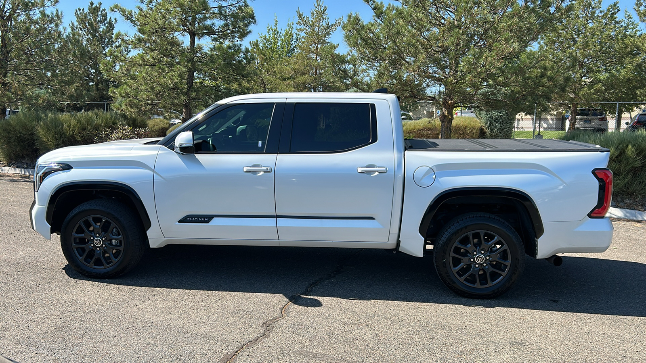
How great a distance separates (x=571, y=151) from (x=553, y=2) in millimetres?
9063

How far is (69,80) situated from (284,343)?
15520 millimetres

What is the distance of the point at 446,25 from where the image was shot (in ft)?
38.7

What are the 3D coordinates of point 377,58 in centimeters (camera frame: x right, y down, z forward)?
(143, -324, 1244)

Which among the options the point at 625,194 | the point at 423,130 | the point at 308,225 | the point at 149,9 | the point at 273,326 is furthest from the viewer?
the point at 423,130

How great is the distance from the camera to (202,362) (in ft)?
10.6

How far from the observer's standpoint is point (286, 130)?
462 cm

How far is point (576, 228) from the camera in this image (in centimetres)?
425

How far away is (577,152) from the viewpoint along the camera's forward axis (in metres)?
4.26

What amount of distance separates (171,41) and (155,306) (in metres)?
11.5

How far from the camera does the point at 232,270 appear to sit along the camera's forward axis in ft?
17.1

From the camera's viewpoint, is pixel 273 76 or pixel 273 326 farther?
pixel 273 76

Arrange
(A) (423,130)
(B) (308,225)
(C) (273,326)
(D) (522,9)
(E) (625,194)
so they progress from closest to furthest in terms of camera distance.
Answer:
1. (C) (273,326)
2. (B) (308,225)
3. (E) (625,194)
4. (D) (522,9)
5. (A) (423,130)

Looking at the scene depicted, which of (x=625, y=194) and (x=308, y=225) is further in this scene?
(x=625, y=194)

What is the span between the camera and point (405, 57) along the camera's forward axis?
12.2 m

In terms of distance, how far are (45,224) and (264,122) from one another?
2456mm

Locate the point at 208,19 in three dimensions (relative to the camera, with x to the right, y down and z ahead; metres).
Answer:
(-3.41, -4.81, 14.02)

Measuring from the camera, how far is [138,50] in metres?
14.4

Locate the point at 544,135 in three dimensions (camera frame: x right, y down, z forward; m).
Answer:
(11.22, -2.32, 23.92)

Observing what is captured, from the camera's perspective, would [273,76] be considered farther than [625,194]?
Yes

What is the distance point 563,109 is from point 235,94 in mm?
18836

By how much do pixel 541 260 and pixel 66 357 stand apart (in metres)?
5.09

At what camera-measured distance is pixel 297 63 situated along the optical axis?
19438 millimetres
